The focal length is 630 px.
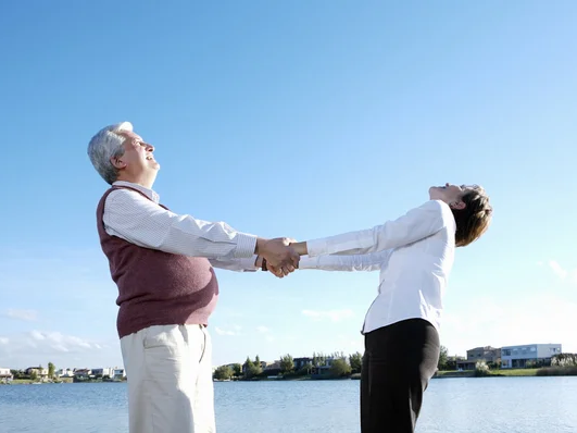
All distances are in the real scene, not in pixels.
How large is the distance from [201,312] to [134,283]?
1.14 ft

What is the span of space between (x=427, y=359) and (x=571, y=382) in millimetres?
55278

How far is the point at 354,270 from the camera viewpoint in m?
4.16

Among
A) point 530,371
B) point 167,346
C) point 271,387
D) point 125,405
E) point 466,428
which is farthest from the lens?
point 530,371

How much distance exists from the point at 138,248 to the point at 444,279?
1.48 m

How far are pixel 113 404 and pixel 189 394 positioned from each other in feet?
133

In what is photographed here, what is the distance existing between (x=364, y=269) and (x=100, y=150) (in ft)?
5.99

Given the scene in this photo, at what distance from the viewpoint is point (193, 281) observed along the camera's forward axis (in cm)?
296

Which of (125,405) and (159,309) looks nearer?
(159,309)

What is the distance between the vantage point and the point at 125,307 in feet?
9.50

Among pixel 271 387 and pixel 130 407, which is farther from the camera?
pixel 271 387

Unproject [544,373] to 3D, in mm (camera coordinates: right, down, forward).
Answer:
(30046, 18400, 74047)

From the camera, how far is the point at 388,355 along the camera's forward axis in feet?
9.47

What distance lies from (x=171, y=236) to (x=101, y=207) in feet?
1.50

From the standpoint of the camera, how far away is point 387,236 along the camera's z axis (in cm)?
308

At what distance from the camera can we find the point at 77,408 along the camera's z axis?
37938 millimetres

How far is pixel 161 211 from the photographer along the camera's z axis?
2933 millimetres

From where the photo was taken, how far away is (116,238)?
3.00 m

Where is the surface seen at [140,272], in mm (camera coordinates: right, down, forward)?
(-669, 254, 2867)

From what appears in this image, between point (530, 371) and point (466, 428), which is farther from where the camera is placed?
point (530, 371)

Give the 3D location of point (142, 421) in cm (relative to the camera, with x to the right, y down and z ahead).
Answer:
(-64, 90, 278)

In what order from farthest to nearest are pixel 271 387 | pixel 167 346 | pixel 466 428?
pixel 271 387, pixel 466 428, pixel 167 346

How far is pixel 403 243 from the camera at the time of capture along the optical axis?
121 inches
